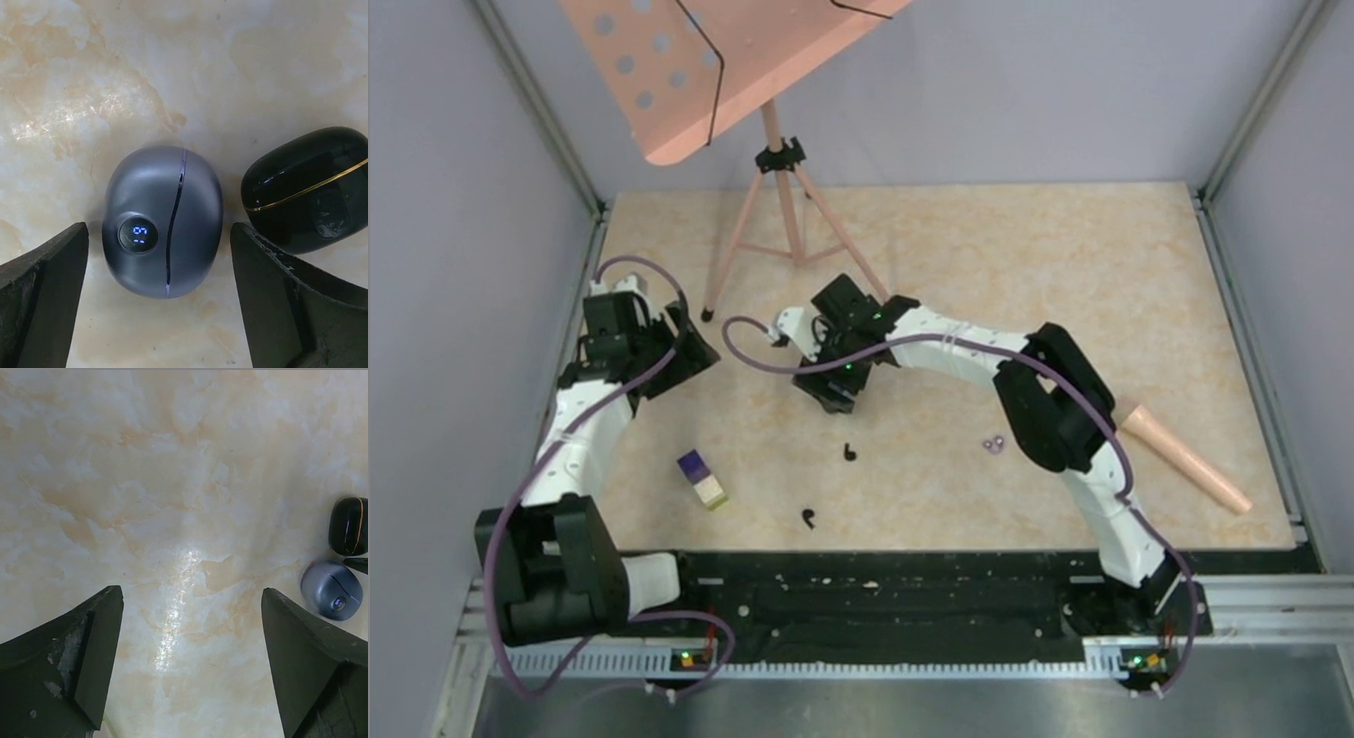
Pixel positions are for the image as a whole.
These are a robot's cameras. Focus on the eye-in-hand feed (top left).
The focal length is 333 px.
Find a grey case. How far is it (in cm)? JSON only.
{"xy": [163, 221], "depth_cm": 12.1}
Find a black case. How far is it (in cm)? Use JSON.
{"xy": [314, 188], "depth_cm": 12.2}
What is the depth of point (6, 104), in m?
0.139
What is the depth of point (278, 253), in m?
0.107
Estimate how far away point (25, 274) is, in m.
0.087
